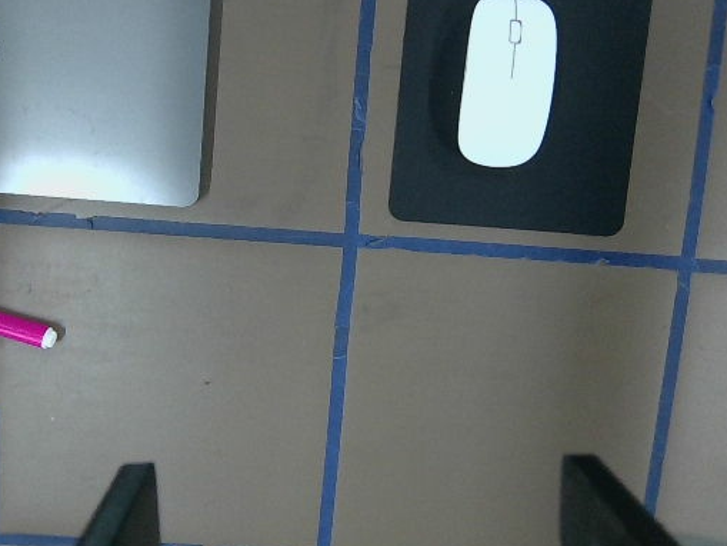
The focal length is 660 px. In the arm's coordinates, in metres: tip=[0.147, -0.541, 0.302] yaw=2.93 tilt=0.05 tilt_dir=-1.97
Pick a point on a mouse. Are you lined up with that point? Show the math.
Mouse: at (510, 62)
Where the gripper would land: (320, 290)
Error right in the picture ≈ 0.124 m
Error up in the picture ≈ 0.149 m
Picture right, in the arm's axes = (cos(yaw), sin(yaw)) = (cos(2.93), sin(2.93)) = (-0.978, 0.210)
Picture up, in the arm's axes = (-sin(yaw), cos(yaw)) = (-0.210, -0.978)
Move = error right × picture right + error up × picture up = 0.124 × (-0.978, 0.210) + 0.149 × (-0.210, -0.978) = (-0.153, -0.120) m
Target = tip + move = (0.147, -0.541) + (-0.153, -0.120) = (-0.006, -0.661) m
Length of the move = √((-0.153)² + (-0.120)²) = 0.194 m
Lined up (within 0.02 m)? 0.194 ≥ 0.02, so no
